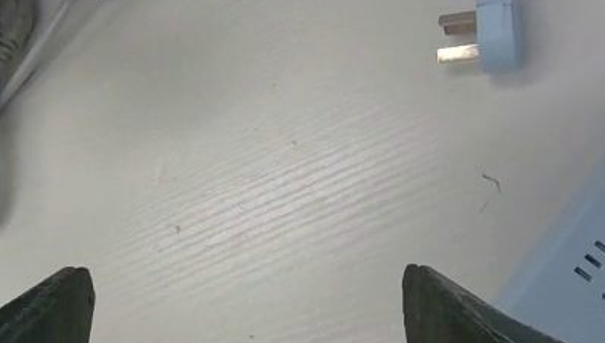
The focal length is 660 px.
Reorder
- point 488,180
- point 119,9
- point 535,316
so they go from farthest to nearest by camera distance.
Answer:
point 119,9, point 488,180, point 535,316

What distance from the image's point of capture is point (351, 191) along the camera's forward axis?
0.328 meters

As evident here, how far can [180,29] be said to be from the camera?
14.72 inches

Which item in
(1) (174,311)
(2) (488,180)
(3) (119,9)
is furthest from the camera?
(3) (119,9)

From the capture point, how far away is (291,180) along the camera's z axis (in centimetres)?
33.6

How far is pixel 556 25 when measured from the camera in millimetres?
321

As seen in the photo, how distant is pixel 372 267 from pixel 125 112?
0.542 feet

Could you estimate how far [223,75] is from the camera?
0.360 metres

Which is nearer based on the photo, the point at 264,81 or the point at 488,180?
the point at 488,180

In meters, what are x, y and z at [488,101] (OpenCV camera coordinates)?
(0.087, -0.033, 0.321)

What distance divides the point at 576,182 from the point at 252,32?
0.588ft

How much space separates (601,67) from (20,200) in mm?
315

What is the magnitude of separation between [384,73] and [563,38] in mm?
83

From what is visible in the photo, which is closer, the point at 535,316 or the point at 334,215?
the point at 535,316

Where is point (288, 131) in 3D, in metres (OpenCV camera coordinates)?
(-0.008, -0.020, 0.343)

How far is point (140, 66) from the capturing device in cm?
37.5

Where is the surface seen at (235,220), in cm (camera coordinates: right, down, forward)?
(-3.5, 2.5, 33.9)

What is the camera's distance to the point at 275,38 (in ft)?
1.171

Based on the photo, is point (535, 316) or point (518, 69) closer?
point (535, 316)

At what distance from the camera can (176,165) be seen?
1.167ft

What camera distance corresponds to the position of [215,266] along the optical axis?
0.337m

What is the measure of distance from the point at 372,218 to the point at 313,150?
47 millimetres
